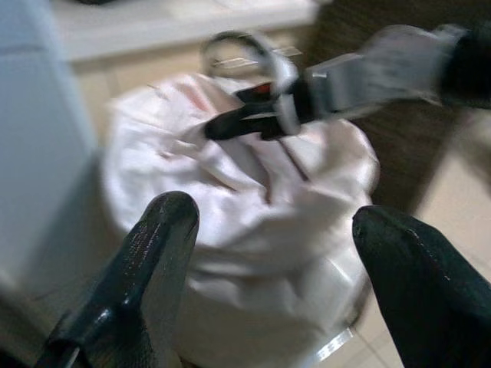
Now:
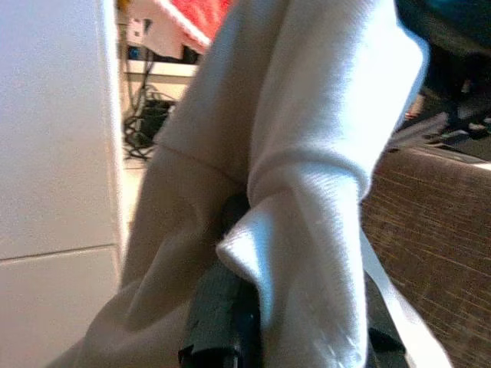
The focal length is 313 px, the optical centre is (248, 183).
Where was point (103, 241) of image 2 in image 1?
[19, 44]
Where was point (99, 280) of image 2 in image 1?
[33, 96]
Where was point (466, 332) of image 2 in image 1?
[418, 134]
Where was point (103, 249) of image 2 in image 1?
[23, 55]
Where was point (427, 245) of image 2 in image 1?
hidden
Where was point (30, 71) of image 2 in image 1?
out of view
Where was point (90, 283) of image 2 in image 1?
[23, 99]
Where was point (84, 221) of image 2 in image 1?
out of view
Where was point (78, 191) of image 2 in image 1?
out of view
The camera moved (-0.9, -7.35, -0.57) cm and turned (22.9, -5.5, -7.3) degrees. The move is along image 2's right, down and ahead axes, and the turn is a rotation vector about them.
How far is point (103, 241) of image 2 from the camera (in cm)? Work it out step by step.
In image 1: (19, 44)
Lens distortion: small
Without the rotation = (19, 44) rotated by (-22.9, 5.5, 7.3) degrees = (90, 159)
Parallax in y = 159 - 241 = -82 px
Pixels from centre = 159 - 183 = -24 px
Depth = (focal length * move down - pixels from centre * move ahead) / parallax = (313 * (-7.35) - (-24) * (-0.57)) / (-82) = (-2300.55 - 13.68) / (-82) = -2314.23 / (-82) = 28.2 cm
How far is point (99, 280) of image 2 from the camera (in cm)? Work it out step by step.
In image 1: (33, 96)
Lens distortion: small
Without the rotation = (33, 96) rotated by (-22.9, 5.5, 7.3) degrees = (86, 202)
Parallax in y = 202 - 280 = -78 px
Pixels from centre = 202 - 183 = 19 px
Depth = (focal length * move down - pixels from centre * move ahead) / parallax = (313 * (-7.35) - 19 * (-0.57)) / (-78) = (-2300.55 - (-10.83)) / (-78) = -2289.72 / (-78) = 29.4 cm
